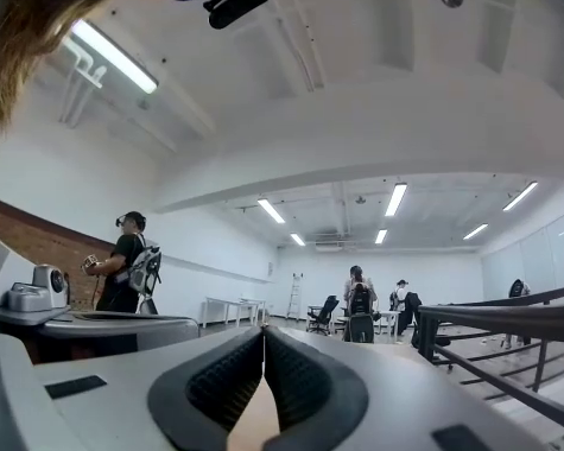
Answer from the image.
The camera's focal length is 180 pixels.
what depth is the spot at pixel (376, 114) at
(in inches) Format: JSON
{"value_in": 70.0}
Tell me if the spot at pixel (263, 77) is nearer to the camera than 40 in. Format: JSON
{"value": false}
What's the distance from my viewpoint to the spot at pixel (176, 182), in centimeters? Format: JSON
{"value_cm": 272.9}
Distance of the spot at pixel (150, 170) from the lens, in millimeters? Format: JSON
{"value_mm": 2998}
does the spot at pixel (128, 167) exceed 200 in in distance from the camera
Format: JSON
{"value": false}
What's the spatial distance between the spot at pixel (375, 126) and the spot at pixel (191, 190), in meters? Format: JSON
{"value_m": 2.520}
